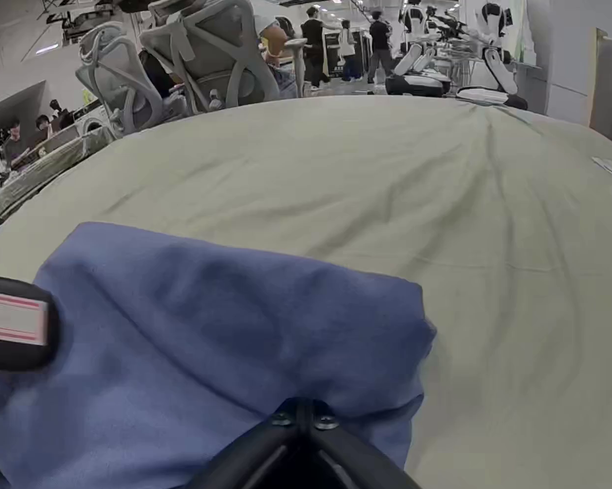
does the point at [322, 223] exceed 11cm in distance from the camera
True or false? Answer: True.
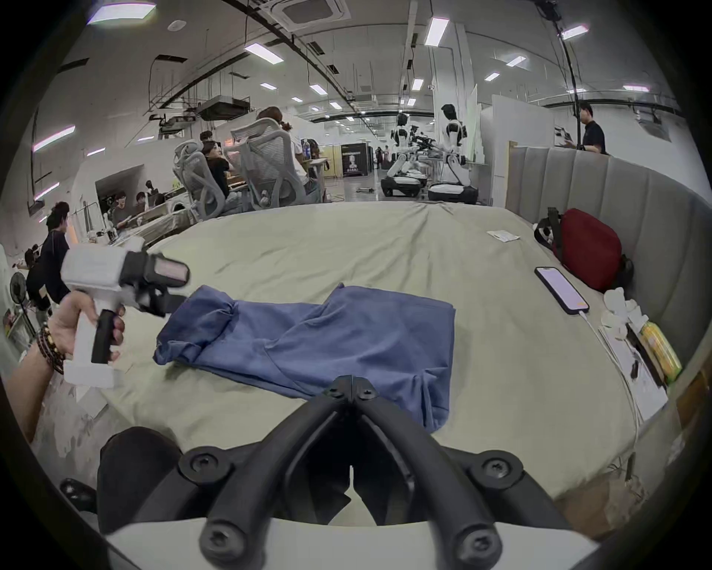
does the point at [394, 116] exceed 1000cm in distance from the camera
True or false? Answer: False.
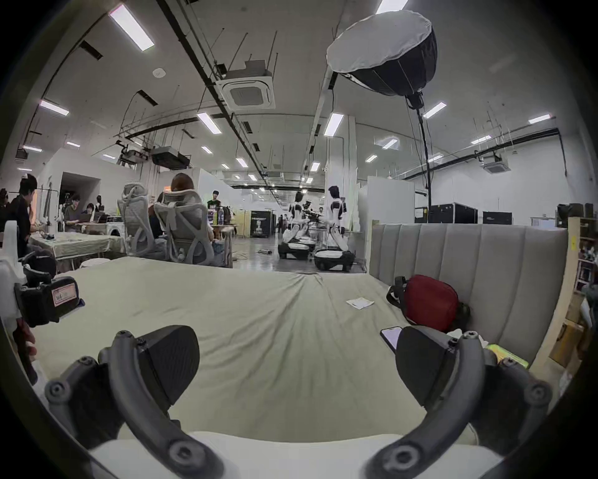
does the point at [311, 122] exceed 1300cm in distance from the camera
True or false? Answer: False.
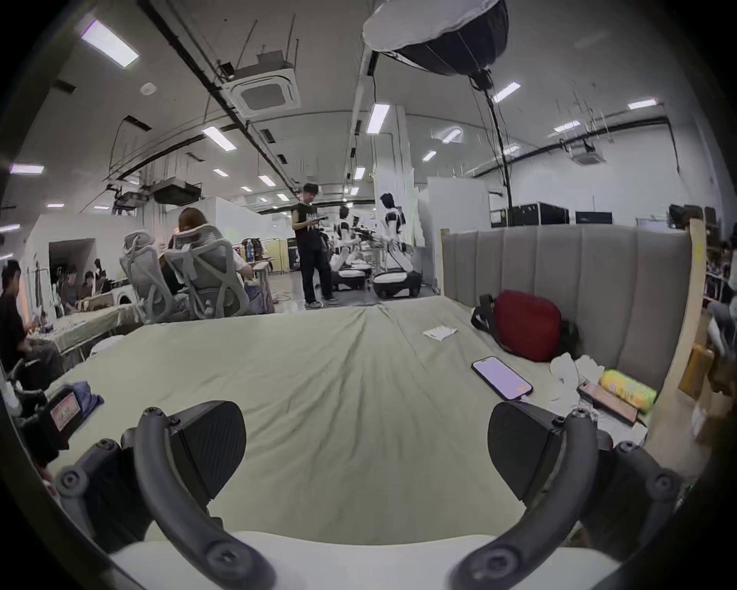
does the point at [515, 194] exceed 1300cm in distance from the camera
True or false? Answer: False.
